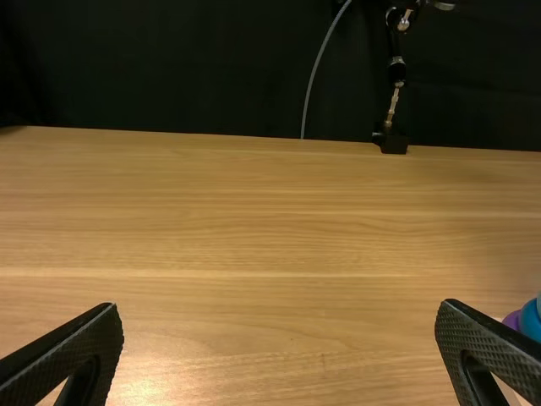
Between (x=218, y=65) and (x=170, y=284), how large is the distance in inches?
18.83

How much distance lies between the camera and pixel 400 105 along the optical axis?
0.708m

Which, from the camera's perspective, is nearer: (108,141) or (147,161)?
(147,161)

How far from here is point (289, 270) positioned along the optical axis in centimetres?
32.1

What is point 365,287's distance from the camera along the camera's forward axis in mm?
309

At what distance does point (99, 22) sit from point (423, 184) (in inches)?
24.26

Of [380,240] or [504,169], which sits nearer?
[380,240]

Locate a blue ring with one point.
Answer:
(529,321)

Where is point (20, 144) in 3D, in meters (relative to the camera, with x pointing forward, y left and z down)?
(0.504, 0.389, -0.088)

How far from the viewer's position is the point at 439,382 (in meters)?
0.234

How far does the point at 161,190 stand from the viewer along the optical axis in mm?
424

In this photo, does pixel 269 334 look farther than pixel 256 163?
No

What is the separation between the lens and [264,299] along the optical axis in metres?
0.287

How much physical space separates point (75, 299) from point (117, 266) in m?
0.045

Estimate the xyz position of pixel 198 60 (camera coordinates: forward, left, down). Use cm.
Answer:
(62.7, 14.3, -26.8)

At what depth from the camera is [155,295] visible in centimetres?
28.1

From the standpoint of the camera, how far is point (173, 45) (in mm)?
610

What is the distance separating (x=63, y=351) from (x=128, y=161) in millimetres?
464
